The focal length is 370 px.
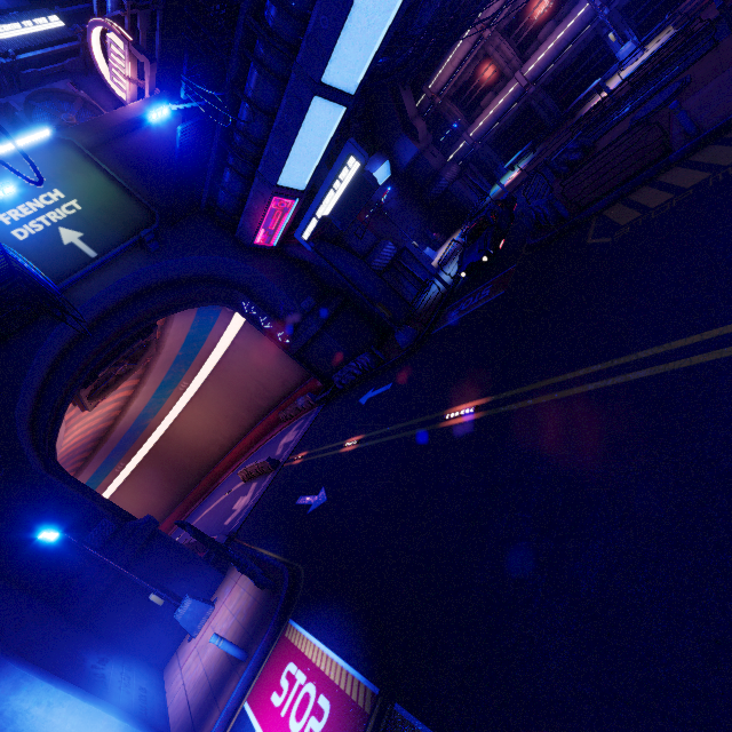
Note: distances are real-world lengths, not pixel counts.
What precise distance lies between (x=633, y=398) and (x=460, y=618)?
173 inches

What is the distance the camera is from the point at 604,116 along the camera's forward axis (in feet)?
63.3

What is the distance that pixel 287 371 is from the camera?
2880 centimetres

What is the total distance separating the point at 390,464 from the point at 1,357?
15.4m

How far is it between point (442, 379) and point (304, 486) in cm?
785

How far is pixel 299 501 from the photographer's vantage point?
1503cm

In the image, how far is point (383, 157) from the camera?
29328 millimetres

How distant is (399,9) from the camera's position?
10859 mm

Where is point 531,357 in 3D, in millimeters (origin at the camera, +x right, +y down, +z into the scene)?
(4068, -211, 9008)

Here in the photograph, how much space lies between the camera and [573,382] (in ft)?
23.7

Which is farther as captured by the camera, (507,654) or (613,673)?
(507,654)

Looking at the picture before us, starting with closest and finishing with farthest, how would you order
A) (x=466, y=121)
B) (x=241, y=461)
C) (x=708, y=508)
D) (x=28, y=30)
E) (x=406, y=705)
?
(x=708, y=508) < (x=406, y=705) < (x=28, y=30) < (x=466, y=121) < (x=241, y=461)

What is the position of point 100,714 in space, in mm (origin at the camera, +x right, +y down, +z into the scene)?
(-5801, 7598, 7984)

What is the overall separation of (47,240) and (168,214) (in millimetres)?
5487

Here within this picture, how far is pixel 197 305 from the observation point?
914 inches

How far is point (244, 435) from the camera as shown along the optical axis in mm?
36812

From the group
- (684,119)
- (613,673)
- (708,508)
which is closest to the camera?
(613,673)

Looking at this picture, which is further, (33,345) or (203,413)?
(203,413)

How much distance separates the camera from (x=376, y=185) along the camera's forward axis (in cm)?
1277

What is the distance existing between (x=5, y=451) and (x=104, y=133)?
15615mm

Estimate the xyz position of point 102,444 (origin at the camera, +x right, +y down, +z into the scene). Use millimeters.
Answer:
(-25796, 7666, 35812)

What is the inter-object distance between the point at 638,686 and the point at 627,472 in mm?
2468

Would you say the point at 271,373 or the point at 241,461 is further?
the point at 241,461
